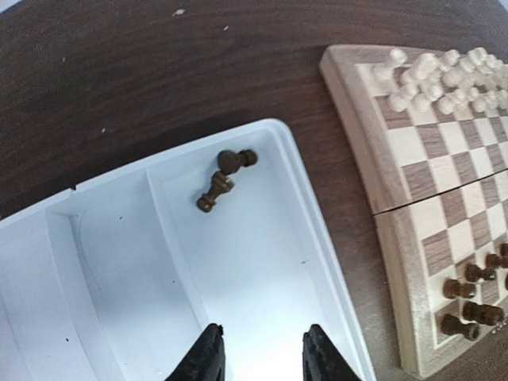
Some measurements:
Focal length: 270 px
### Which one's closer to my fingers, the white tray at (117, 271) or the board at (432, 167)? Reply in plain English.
Given the white tray at (117, 271) and the board at (432, 167), the closer one to the gripper is the white tray.

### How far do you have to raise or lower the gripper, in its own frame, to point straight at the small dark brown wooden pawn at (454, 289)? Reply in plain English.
The gripper's vertical error to the small dark brown wooden pawn at (454, 289), expressed in its own frame, is 1.6 inches down.

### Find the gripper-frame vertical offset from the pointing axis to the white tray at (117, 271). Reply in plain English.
For the arm to point straight at the white tray at (117, 271), its up/down shift in the gripper frame is 1.1 inches down.

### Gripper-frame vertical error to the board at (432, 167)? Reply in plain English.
The up/down offset of the board at (432, 167) from the tool axis, in the gripper's own frame, is 1.3 inches up.

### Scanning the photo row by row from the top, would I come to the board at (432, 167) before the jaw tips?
Yes.

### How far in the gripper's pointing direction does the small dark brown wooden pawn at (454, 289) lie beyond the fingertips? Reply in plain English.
Moving straight along its axis, the tool tip reaches the level of the small dark brown wooden pawn at (454, 289) after 2.1 inches.

